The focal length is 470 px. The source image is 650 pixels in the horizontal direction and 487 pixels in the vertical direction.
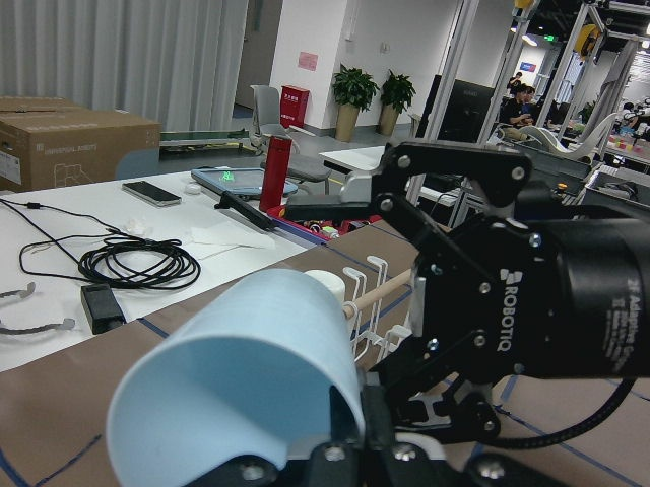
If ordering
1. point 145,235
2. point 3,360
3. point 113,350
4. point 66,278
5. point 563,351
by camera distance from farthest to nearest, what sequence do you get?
1. point 145,235
2. point 66,278
3. point 3,360
4. point 113,350
5. point 563,351

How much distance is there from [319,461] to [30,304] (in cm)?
81.7

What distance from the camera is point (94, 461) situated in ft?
1.508

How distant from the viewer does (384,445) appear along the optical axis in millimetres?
120

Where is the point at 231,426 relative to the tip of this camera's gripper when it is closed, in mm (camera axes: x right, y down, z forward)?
(-49, 11, 18)

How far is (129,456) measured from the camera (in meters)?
0.146

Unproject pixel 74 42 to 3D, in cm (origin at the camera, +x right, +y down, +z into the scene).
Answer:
(-174.0, -137.6, 319.9)

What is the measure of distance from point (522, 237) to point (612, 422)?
669 mm

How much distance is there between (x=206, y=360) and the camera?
18.0 centimetres

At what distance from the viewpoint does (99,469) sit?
45.3 centimetres

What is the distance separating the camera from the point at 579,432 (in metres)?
0.259

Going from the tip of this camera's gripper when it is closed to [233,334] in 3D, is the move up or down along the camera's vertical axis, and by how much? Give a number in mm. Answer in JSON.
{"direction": "up", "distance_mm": 32}

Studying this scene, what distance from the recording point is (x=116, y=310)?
756 mm

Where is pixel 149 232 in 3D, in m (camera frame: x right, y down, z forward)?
(-0.418, -0.024, 1.096)

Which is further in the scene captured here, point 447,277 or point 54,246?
point 54,246

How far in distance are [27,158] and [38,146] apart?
0.082 meters

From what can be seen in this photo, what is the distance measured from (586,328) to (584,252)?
3.2cm

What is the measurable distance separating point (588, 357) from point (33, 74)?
3682 mm

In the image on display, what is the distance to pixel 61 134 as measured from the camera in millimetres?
2518

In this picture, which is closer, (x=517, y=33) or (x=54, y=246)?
(x=54, y=246)

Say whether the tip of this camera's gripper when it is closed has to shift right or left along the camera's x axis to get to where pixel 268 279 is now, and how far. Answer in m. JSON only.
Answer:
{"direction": "left", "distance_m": 0.037}

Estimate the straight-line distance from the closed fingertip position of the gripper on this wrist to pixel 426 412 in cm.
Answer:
7.7

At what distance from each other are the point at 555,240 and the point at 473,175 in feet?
0.149

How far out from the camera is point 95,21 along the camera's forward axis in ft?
10.718

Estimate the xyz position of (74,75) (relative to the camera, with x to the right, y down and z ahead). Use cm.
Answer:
(-178.4, -117.6, 328.3)

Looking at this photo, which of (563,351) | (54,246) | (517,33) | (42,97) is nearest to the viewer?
(563,351)

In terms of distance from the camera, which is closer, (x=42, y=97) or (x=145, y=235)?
(x=145, y=235)
